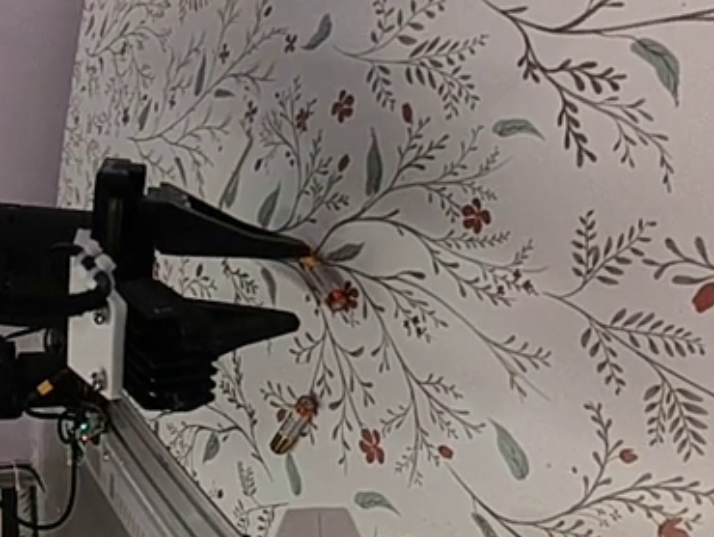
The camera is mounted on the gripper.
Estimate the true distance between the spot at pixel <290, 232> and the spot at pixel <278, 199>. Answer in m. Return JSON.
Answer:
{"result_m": 0.024}
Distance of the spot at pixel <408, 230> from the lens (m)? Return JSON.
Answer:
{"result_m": 0.293}
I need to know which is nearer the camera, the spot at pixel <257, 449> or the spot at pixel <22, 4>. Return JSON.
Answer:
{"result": "spot at pixel <257, 449>"}
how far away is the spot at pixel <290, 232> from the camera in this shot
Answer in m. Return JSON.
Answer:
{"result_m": 0.364}
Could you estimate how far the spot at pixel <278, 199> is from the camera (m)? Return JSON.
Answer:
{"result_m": 0.375}
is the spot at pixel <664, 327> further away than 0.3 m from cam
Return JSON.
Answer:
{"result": false}
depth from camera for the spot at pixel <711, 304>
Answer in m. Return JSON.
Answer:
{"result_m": 0.187}
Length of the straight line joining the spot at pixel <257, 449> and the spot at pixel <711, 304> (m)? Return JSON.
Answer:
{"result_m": 0.284}
